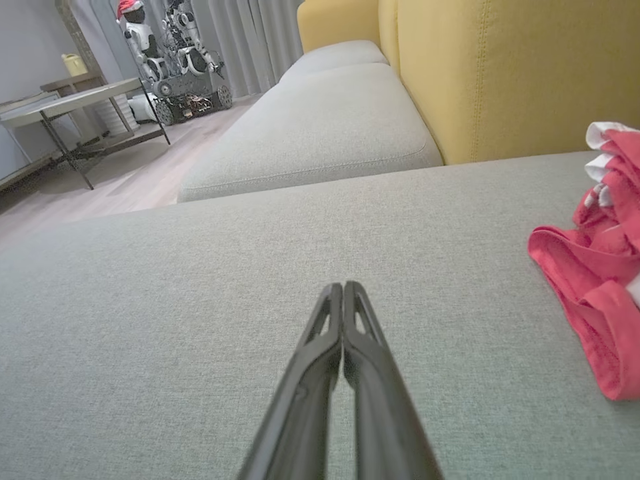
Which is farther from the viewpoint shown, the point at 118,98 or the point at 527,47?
the point at 118,98

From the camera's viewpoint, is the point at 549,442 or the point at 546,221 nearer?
the point at 549,442

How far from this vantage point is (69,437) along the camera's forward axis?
8.68 inches

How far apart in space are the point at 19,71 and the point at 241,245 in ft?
10.990

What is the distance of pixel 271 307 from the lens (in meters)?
0.268

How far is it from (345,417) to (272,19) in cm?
389.4

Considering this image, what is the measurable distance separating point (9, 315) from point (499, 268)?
488mm

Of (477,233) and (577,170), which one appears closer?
(477,233)

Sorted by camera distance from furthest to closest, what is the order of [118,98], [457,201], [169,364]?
1. [118,98]
2. [457,201]
3. [169,364]

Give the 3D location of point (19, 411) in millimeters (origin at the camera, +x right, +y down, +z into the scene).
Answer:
(-234, 132, 247)

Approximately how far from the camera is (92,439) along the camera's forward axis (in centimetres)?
21.5

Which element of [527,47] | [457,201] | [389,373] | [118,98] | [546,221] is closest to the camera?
[389,373]

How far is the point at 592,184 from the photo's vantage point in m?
0.332

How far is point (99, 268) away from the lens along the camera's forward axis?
15.27 inches

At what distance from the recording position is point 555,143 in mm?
502

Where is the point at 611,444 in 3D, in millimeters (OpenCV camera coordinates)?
(149, 104, 146)

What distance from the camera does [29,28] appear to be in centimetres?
269.2

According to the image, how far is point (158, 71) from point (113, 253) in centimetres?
361.8

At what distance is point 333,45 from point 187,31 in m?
1.477

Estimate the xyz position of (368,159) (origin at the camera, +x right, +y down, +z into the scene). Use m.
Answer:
(0.091, -0.150, 0.626)

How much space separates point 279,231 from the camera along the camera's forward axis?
1.197 ft

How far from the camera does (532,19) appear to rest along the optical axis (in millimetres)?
428

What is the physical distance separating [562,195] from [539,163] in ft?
0.342
